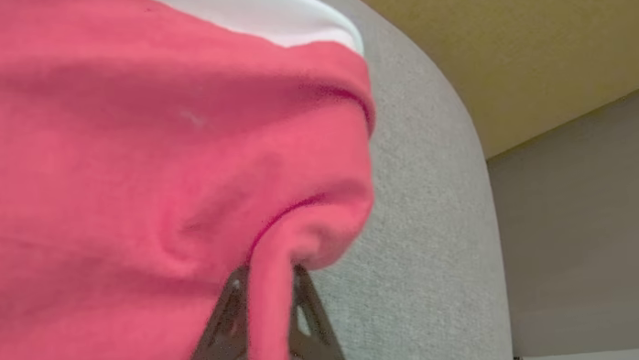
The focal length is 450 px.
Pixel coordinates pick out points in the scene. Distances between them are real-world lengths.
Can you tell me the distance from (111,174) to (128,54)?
40 millimetres

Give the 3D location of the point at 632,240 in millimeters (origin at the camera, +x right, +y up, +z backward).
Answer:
(288, -57, -447)

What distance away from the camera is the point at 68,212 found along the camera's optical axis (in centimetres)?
12.0

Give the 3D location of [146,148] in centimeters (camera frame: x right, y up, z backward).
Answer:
(-5.6, 1.0, -14.4)

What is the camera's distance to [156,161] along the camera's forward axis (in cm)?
14.2

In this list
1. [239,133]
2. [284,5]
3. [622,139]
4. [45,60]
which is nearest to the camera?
[45,60]

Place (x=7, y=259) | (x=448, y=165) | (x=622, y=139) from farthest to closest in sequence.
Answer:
(x=622, y=139), (x=448, y=165), (x=7, y=259)

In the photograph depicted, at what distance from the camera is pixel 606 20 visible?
1.277 feet

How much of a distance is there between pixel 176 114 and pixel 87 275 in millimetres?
62

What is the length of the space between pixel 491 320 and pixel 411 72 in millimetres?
163

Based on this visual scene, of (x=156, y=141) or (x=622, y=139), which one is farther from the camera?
(x=622, y=139)

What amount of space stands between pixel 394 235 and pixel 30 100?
0.530 feet

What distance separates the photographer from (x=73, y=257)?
4.43 inches

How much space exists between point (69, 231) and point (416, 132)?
0.213m

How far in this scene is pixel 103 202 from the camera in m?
0.126

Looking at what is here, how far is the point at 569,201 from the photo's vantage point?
1.641 feet

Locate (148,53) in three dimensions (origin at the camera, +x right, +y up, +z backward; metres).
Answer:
(-0.056, 0.041, -0.148)

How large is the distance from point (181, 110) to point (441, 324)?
157mm

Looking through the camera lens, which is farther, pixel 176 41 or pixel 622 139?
pixel 622 139

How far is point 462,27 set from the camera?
396 mm

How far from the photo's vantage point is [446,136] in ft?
1.029

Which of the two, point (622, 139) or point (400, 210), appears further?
point (622, 139)

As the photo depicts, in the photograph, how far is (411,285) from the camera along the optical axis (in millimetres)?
216
